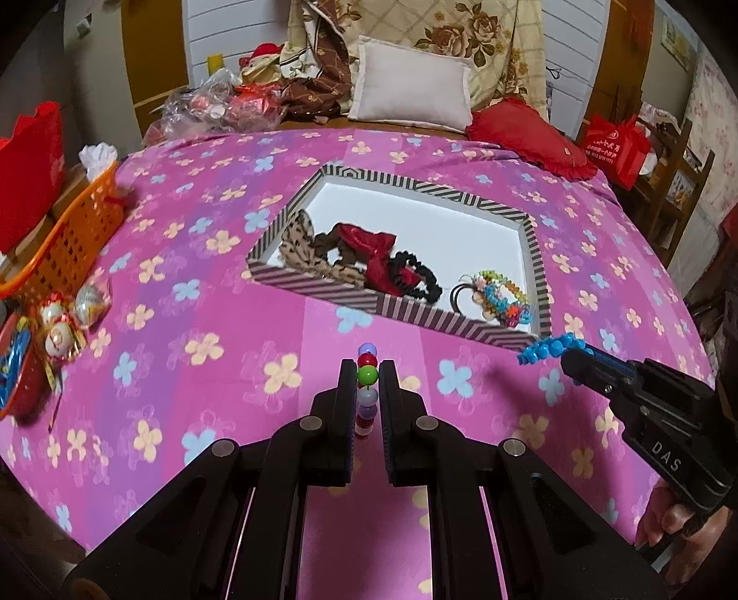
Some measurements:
> From this vantage point, how far off is the point at (499, 361) (m)?
0.262
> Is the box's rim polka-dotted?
No, it's striped.
> What depth would a depth sensor at the camera report for the leopard scrunchie located at (300, 249) (m)?
0.291
> How much further away from here is the red cushion located at (531, 134) than the point located at (374, 254) (m)?
0.314
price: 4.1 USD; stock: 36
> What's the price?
The price is 4.1 USD.
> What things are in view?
Striped box, hair ties, beaded bands, pillow, red cushion, orange basket, floral cloth, grippers, red bag.
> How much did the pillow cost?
Can't tell from the photo.
> For this image, determine the depth of the point at (294, 364). (in m)
0.251
